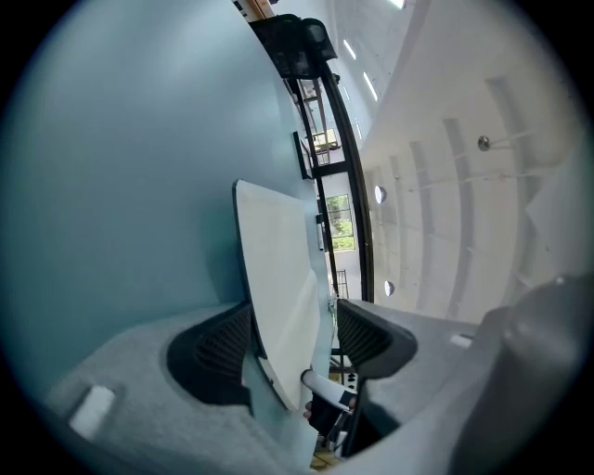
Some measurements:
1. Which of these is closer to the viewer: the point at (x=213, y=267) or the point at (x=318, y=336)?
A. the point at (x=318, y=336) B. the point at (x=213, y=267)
B
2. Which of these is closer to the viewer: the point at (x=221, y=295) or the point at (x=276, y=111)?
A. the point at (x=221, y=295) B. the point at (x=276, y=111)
A
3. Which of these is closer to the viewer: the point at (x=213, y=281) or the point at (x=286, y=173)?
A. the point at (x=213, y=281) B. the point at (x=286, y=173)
A
